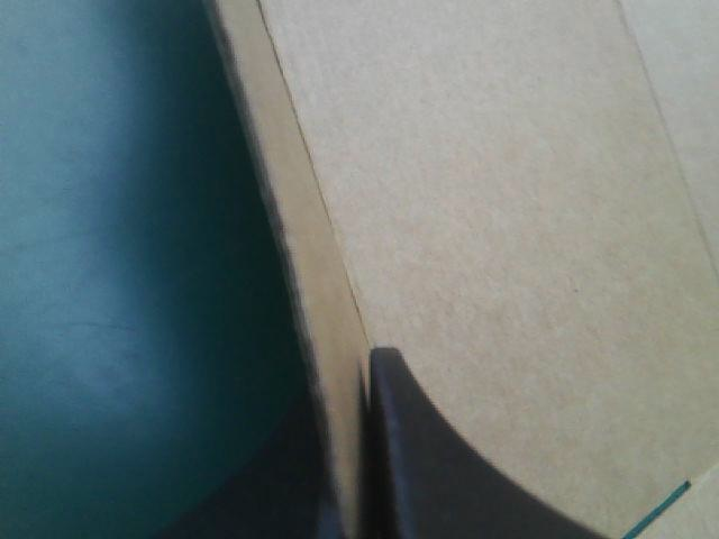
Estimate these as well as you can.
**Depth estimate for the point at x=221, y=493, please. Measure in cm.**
6.9

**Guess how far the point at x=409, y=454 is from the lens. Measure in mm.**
77

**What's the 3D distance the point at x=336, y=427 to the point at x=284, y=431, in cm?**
0.8

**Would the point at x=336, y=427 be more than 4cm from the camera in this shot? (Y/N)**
Y

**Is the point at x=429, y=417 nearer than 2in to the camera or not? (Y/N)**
N

